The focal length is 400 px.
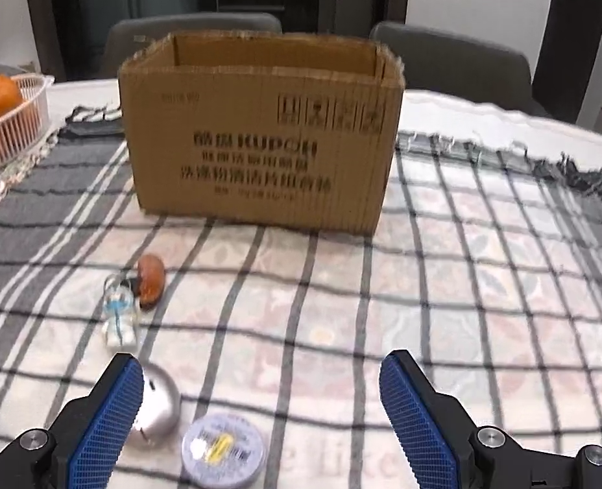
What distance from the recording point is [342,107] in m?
0.284

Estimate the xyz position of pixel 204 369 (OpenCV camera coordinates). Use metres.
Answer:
(-0.067, 0.088, 0.265)

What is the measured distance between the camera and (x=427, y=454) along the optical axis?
0.081m

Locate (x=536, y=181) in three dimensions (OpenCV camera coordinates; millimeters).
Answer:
(334, -89, 491)

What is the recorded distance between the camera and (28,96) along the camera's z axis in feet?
1.718

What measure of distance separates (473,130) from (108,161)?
0.544m

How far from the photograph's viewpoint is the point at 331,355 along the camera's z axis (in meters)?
0.281

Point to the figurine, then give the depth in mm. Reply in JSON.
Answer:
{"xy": [119, 312], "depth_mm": 268}

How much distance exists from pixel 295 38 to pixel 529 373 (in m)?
0.384

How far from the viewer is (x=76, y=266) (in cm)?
32.3

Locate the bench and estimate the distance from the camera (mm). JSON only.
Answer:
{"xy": [329, 325], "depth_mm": 300}

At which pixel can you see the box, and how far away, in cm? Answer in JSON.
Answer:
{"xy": [264, 144], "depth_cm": 31.2}

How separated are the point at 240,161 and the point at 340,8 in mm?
1492

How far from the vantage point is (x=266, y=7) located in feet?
9.597

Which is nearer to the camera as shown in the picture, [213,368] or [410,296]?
[213,368]

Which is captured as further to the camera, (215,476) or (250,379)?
(250,379)

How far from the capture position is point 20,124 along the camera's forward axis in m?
0.442

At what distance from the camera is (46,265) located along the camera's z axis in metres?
0.320

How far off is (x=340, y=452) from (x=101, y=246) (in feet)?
0.901

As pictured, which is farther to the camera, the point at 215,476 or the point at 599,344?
the point at 599,344
